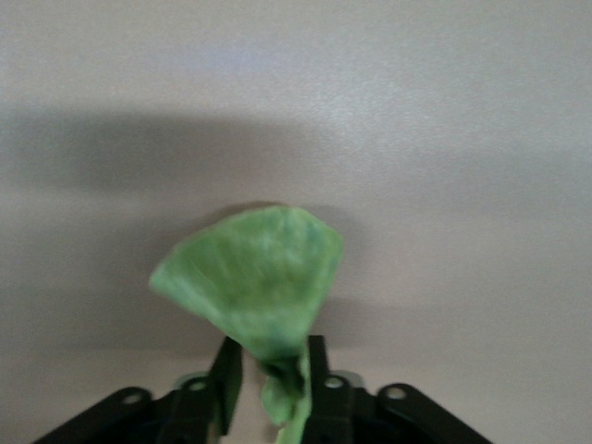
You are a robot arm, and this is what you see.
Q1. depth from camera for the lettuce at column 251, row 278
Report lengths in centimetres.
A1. ~14.2cm

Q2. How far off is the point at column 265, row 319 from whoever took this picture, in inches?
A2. ~5.5in

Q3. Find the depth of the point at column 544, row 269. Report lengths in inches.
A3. ~6.9in

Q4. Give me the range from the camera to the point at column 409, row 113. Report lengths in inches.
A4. ~6.0in

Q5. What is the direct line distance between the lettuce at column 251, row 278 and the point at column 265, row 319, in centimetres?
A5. ~1.7cm

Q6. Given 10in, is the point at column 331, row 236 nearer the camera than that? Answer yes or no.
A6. yes

